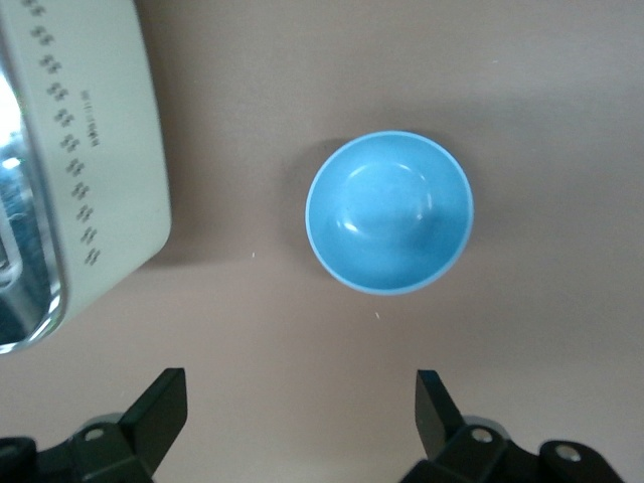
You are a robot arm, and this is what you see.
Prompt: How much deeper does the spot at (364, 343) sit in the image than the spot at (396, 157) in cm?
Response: 8.3 cm.

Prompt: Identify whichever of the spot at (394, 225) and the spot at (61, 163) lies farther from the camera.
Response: The spot at (394, 225).

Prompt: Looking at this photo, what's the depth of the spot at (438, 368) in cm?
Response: 42.0 cm.

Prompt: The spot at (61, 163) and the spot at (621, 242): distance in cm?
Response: 46.0 cm.

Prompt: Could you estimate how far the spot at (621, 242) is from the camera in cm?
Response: 37.3 cm.

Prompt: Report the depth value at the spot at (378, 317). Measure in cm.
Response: 40.4 cm.

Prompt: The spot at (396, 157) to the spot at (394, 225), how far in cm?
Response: 6.4 cm.

